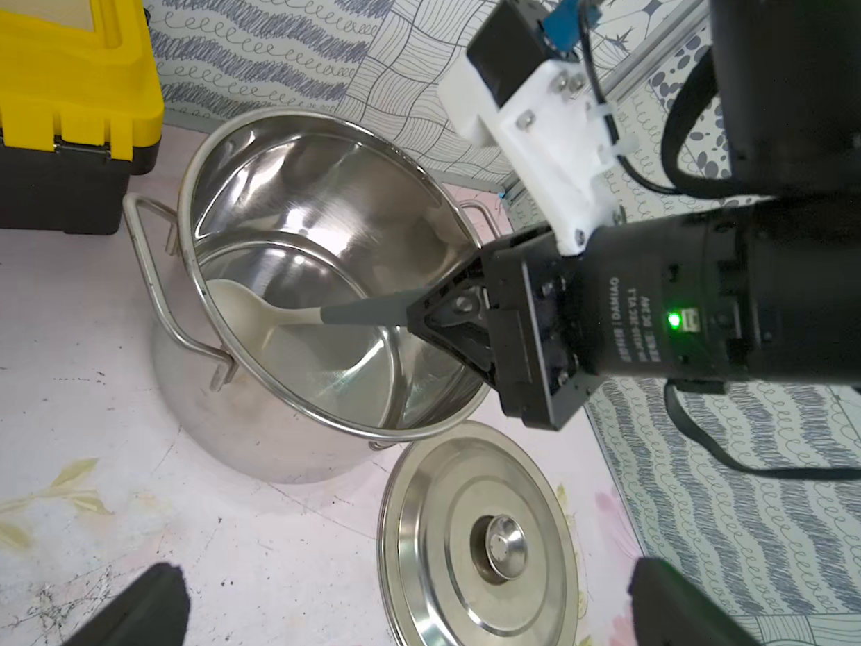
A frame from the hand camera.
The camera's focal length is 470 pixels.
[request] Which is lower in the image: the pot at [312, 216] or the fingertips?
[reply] The fingertips.
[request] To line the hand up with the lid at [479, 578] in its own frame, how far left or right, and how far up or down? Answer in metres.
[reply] 0.072 m to the right, 0.333 m down.
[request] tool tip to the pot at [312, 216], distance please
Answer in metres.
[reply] 0.437 m.
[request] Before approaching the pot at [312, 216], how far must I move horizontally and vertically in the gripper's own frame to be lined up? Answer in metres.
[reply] 0.099 m to the left, 0.041 m down.
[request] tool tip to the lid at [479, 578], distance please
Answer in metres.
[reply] 0.419 m.
